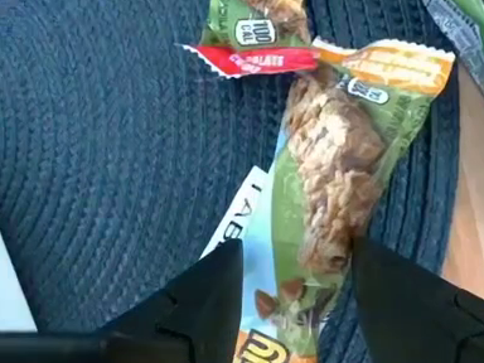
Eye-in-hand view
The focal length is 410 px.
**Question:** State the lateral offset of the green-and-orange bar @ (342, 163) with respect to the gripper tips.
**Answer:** right: 0.011 metres

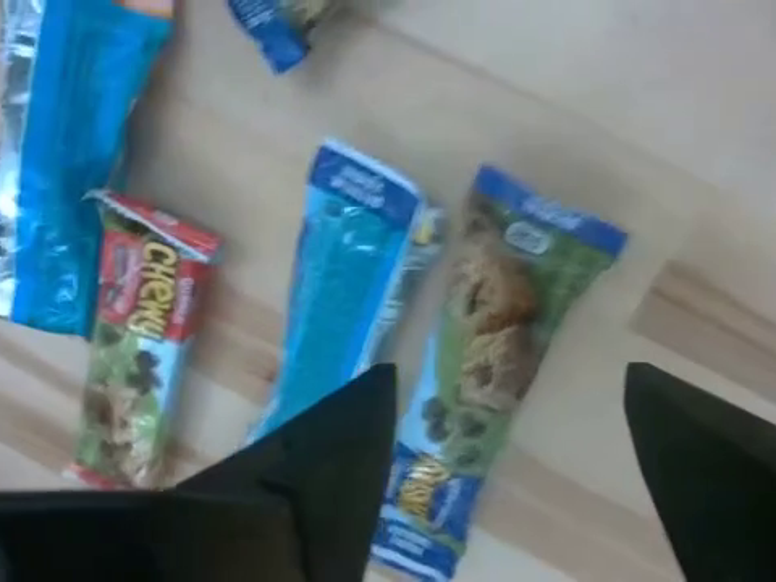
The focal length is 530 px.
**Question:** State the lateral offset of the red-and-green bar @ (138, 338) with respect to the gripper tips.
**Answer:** left: 0.116 metres

